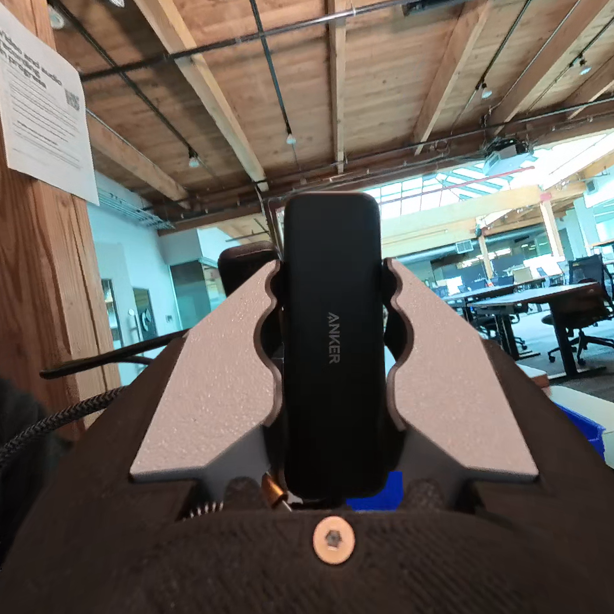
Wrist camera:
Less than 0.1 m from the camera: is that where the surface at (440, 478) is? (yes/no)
Yes
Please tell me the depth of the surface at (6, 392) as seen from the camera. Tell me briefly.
0.405 m from the camera.
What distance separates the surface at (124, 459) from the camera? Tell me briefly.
Roughly 0.067 m from the viewpoint.
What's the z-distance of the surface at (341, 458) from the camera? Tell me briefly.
0.131 m or so.
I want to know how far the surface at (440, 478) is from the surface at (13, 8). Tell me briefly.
Around 1.408 m.
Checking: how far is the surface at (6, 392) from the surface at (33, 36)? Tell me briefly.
That's roughly 1.052 m.
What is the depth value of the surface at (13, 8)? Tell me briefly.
Somewhere near 0.938 m.
